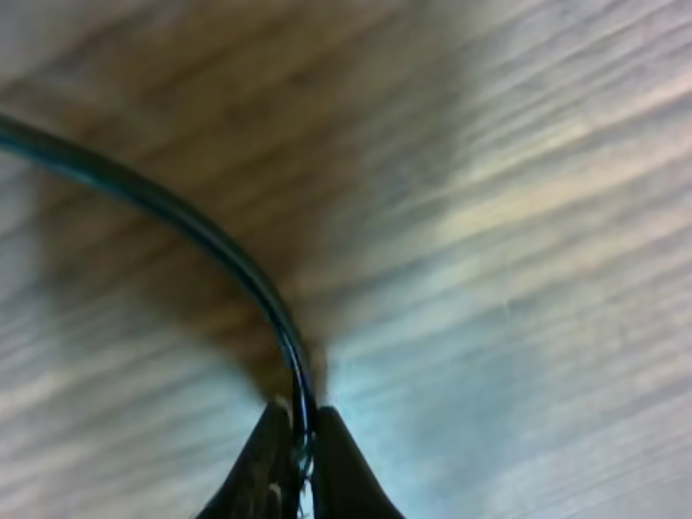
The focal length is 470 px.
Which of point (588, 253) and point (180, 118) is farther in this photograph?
point (588, 253)

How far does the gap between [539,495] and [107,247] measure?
0.127 metres

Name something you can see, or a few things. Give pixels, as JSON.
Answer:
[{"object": "thin black cable", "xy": [173, 202]}]

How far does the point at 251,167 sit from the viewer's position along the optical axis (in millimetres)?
79

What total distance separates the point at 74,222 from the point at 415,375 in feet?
0.248

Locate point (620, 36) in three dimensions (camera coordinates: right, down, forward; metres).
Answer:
(0.046, -0.038, 0.082)

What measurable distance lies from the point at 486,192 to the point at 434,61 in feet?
0.085

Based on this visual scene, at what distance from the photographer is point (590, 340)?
0.361 feet

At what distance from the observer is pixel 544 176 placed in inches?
3.55

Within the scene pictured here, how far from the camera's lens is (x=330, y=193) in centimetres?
8.4

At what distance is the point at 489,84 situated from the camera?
0.081 metres

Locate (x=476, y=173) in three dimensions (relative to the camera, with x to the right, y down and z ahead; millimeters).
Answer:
(24, -16, 87)

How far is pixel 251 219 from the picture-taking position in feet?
0.273

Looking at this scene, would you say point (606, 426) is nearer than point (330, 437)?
No

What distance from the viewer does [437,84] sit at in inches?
3.12

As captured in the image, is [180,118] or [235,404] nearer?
[180,118]

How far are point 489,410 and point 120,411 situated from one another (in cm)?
8.4

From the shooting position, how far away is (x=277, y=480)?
0.065 m
